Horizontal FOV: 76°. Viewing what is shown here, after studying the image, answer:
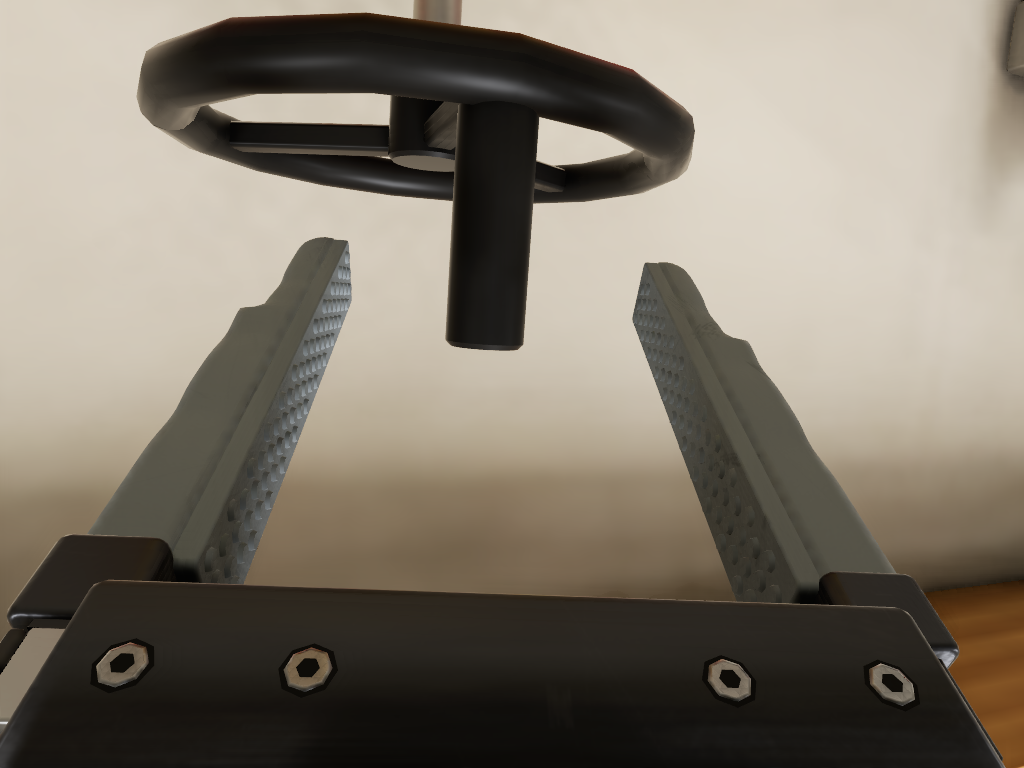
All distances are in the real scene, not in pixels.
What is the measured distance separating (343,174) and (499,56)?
176mm

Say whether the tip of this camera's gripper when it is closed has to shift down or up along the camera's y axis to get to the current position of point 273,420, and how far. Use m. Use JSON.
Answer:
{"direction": "down", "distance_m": 0.032}

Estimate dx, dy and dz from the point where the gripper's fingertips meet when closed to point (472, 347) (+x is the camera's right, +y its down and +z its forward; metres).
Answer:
(-0.007, 0.017, 0.007)

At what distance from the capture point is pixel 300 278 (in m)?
0.138

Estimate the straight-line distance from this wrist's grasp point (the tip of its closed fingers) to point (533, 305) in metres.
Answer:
0.382

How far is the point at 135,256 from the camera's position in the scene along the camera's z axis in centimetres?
44.2

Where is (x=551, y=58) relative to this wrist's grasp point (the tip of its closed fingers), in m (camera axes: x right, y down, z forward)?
(0.014, -0.055, -0.004)

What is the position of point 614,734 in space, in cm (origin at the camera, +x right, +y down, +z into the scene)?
(0.8, 2.9, 5.3)

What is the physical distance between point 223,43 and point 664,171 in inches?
5.64

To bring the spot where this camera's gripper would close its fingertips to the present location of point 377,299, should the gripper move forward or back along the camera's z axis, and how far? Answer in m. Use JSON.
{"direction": "forward", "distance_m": 0.335}

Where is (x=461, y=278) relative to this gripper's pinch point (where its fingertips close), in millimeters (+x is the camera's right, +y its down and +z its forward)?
(-9, -2, 5)

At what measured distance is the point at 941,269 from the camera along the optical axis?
700mm

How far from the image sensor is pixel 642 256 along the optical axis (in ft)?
1.884

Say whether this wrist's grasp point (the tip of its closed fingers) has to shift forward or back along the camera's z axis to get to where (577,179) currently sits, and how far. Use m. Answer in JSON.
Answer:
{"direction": "forward", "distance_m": 0.135}

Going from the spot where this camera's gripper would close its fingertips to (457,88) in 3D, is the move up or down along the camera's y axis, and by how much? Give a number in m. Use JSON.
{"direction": "up", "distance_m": 0.046}

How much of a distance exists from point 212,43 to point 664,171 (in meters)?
0.146

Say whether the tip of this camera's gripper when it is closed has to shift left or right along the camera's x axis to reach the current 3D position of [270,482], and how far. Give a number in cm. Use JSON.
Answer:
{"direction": "left", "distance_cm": 3.4}

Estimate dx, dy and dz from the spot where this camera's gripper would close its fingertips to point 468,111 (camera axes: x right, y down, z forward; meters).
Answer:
(-0.007, -0.043, 0.000)

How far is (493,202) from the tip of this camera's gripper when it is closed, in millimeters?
20

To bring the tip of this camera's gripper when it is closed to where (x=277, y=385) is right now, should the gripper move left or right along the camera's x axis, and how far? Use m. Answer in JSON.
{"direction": "left", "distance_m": 0.034}
